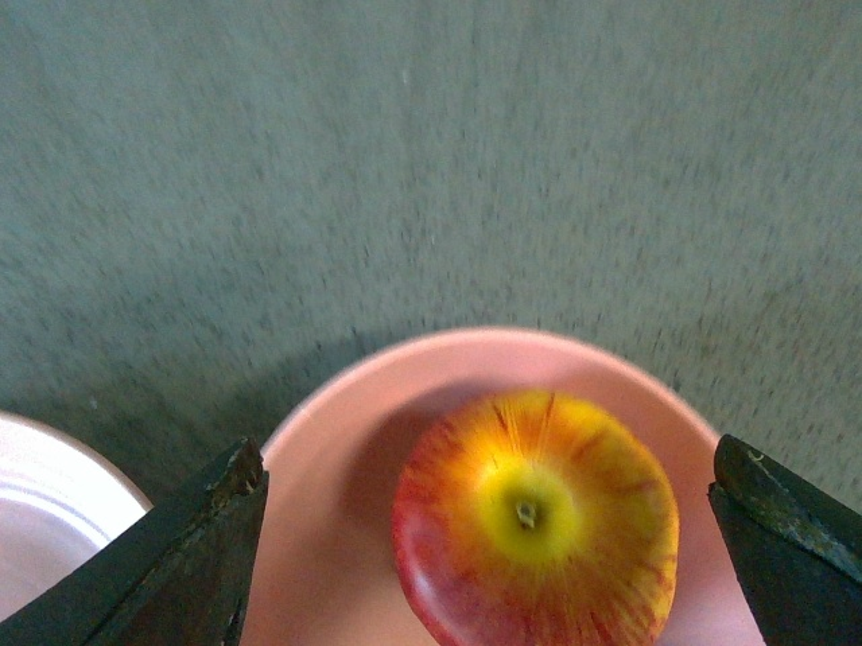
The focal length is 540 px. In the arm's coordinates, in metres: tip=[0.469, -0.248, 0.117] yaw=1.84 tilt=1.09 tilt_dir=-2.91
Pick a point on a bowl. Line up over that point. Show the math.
Bowl: at (336, 473)
Going straight down, the gripper lands at: (461, 479)
Error right in the image ~ -0.030 m
Error up in the image ~ 0.008 m
Image right, in the arm's axes = (cos(yaw), sin(yaw)) = (cos(1.84), sin(1.84)) = (-0.266, 0.964)
Image up, in the arm's axes = (-sin(yaw), cos(yaw)) = (-0.964, -0.266)
Move = error right * image right + error up * image up = -0.030 * (-0.266, 0.964) + 0.008 * (-0.964, -0.266) = (0.000, -0.031) m
Goal = tip + move = (0.469, -0.248) + (0.000, -0.031) = (0.469, -0.279) m
Length of the move = sqrt(0.000**2 + (-0.031)**2) = 0.031 m
Lined up before moving (within 0.02 m)? 0.031 >= 0.02, so no
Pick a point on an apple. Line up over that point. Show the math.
Apple: at (536, 521)
Going straight down, the gripper lands at: (461, 479)
Error right in the image ~ 0.016 m
Error up in the image ~ -0.010 m
Image right, in the arm's axes = (cos(yaw), sin(yaw)) = (cos(1.84), sin(1.84)) = (-0.266, 0.964)
Image up, in the arm's axes = (-sin(yaw), cos(yaw)) = (-0.964, -0.266)
Move = error right * image right + error up * image up = 0.016 * (-0.266, 0.964) + (-0.010) * (-0.964, -0.266) = (0.005, 0.018) m
Goal = tip + move = (0.469, -0.248) + (0.005, 0.018) = (0.474, -0.230) m
Length of the move = sqrt(0.005**2 + 0.018**2) = 0.019 m
Lined up before moving (within 0.02 m)? 0.019 < 0.02, so yes
